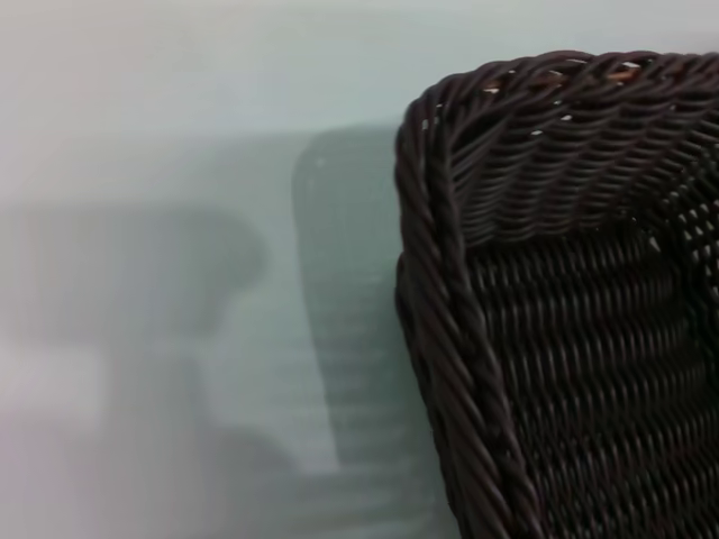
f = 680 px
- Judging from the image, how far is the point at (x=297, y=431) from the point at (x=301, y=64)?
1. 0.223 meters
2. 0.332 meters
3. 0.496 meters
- 1
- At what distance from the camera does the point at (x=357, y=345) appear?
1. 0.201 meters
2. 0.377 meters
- 2
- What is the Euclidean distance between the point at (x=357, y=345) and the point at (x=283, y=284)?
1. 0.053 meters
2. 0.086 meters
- 1
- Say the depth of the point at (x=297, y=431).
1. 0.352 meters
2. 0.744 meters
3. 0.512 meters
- 1
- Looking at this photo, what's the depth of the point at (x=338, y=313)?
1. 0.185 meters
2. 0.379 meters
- 2
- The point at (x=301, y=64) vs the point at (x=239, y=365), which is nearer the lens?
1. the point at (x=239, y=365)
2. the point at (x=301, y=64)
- 1
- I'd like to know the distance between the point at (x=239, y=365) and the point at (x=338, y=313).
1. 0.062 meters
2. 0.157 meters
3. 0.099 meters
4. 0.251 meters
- 1
